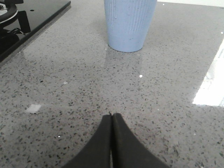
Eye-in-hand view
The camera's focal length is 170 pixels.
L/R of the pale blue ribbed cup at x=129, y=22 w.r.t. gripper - Right
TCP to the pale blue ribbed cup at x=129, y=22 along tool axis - 0.136 meters
